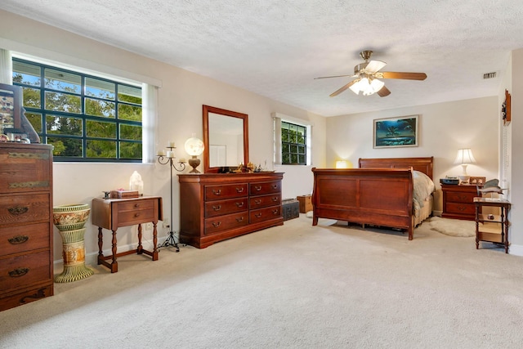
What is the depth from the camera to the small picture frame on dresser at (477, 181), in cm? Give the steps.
Edges: (468, 180), (486, 180)
Actual size across the line of sight ~ 34.7 cm
Apparent size = 486 - 468 = 18 px
Focal length ~ 280 px
Distance from the camera = focal length * actual size / apparent size = 280 * 34.7 / 18 = 539.8 cm
